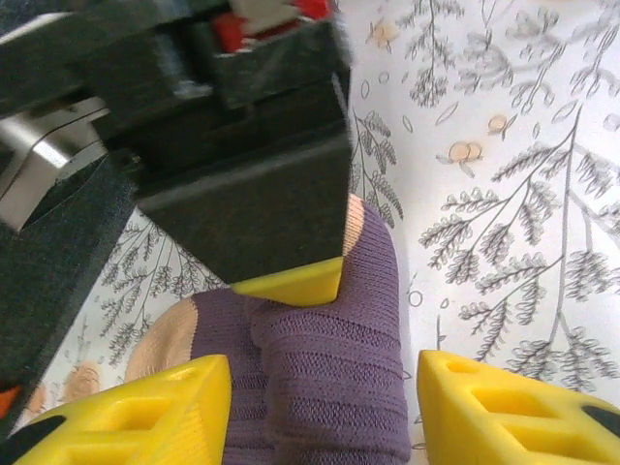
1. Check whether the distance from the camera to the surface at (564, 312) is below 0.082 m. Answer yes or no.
No.
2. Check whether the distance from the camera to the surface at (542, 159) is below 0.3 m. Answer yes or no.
Yes.
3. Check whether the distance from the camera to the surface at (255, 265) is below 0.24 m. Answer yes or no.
Yes.
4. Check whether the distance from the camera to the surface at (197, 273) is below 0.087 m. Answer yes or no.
No.
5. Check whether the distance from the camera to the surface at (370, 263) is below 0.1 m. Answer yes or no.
No.
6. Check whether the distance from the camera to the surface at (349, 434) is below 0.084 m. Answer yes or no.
No.
